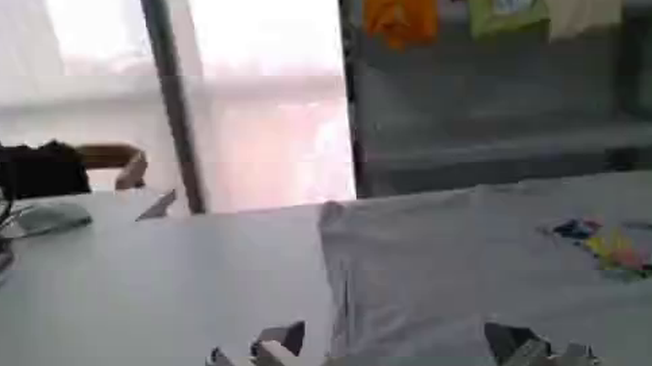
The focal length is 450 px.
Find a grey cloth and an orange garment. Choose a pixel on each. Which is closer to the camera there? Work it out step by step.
Grey cloth: at (443, 261), depth ≈ 47.7 cm
Orange garment: at (401, 18), depth ≈ 105.7 cm
Compare the depths: 47.7 < 105.7
Answer: grey cloth
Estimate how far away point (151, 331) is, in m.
0.412
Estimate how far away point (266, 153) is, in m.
1.808
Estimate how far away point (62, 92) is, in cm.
173.3
